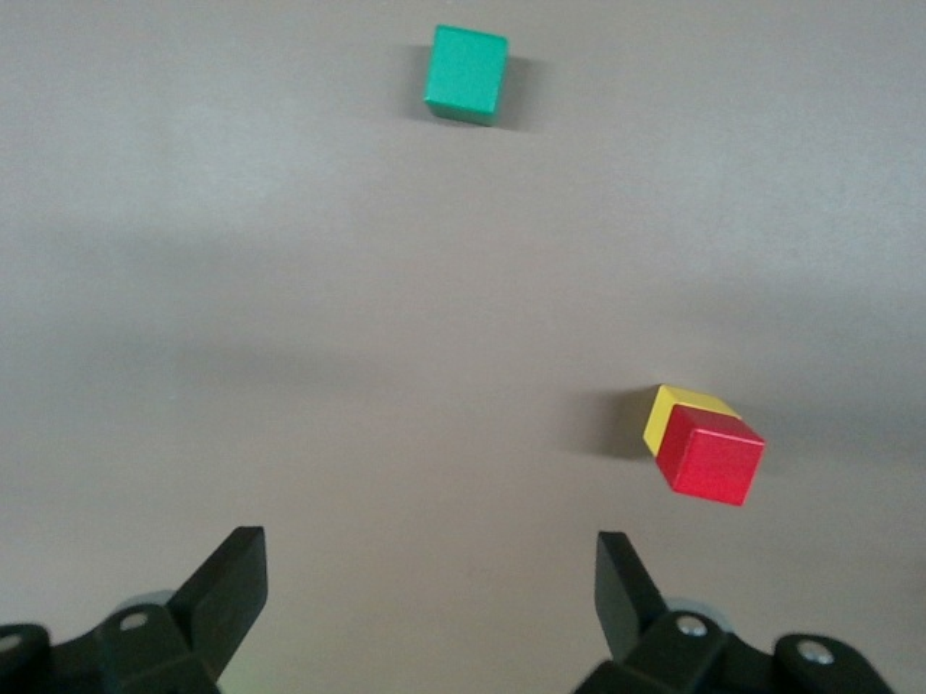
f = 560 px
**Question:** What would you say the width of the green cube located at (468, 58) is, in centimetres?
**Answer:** Approximately 4.9 cm

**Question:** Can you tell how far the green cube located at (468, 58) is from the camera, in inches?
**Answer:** Approximately 14.6 in

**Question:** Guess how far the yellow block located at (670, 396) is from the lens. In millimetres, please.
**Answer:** Approximately 433 mm

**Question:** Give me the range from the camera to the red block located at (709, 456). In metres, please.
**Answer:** Approximately 0.369 m

